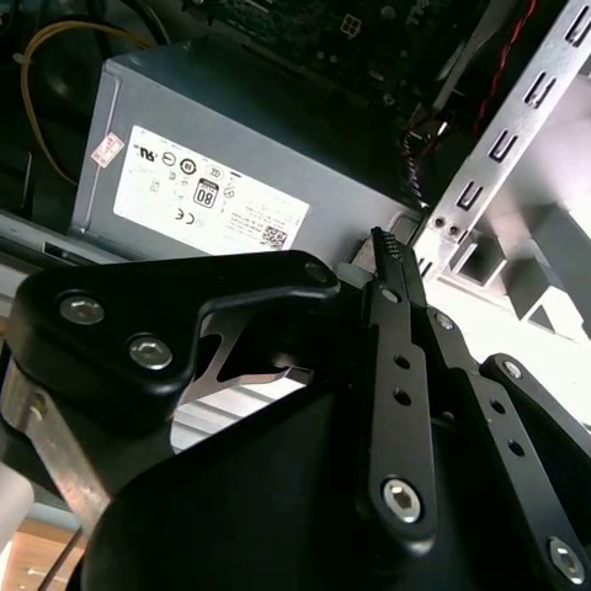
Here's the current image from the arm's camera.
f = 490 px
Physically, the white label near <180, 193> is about 7.7 centimetres in length.
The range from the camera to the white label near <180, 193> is 20.9 centimetres.
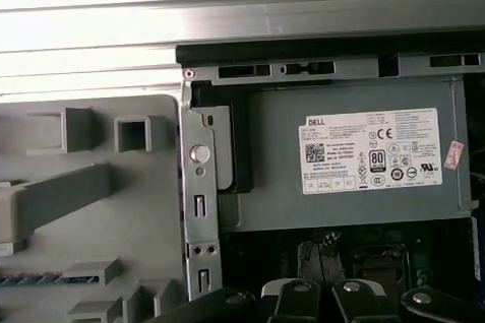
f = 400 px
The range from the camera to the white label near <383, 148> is 22.1 centimetres.
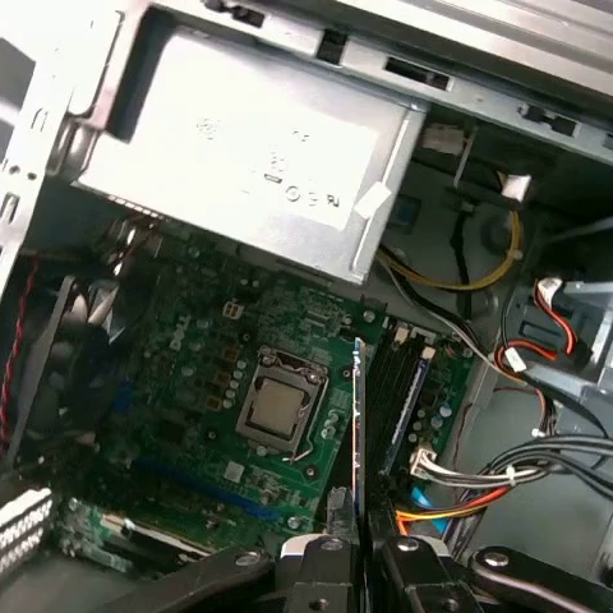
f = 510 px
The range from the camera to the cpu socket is 35.4 centimetres.
